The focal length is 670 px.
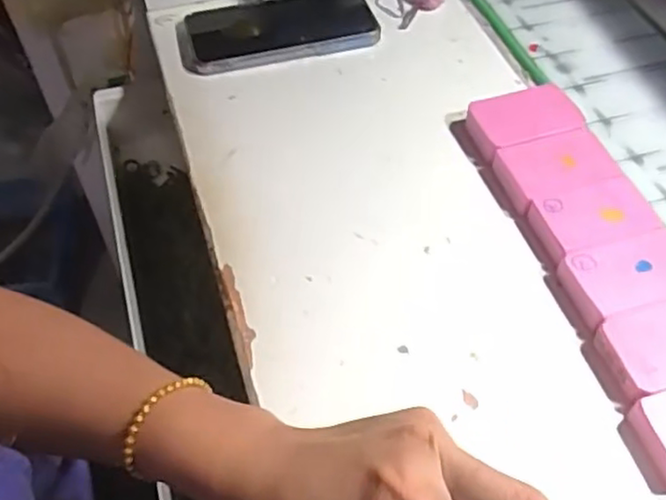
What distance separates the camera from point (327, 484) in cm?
23.9

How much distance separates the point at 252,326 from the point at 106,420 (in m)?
0.101

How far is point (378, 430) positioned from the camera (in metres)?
0.254

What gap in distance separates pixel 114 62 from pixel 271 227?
0.516 m

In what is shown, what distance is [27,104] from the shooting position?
55.45 inches

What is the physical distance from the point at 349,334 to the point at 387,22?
0.966 feet

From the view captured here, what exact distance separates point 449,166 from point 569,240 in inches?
4.00

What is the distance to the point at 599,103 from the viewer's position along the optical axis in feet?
1.530

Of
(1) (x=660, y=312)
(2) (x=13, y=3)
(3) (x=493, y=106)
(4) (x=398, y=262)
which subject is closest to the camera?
(1) (x=660, y=312)

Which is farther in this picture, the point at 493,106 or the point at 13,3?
the point at 13,3

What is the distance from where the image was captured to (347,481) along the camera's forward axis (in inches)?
9.31

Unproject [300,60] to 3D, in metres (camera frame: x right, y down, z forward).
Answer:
(-0.025, -0.144, 0.510)

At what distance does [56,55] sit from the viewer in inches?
32.62

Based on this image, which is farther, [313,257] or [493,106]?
[493,106]

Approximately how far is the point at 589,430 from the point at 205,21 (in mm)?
429

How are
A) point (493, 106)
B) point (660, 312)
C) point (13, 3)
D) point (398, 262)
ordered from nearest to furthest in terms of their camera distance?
point (660, 312), point (398, 262), point (493, 106), point (13, 3)

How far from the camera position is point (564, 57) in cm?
49.8

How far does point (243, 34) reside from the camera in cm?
58.2

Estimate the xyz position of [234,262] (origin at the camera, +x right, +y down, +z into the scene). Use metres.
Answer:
(-0.058, 0.008, 0.397)

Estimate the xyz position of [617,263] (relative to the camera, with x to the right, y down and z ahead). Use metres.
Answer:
(0.159, 0.008, 0.368)

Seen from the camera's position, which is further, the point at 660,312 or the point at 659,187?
the point at 659,187

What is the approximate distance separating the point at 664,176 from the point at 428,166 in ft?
0.501

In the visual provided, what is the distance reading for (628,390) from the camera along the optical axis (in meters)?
0.336
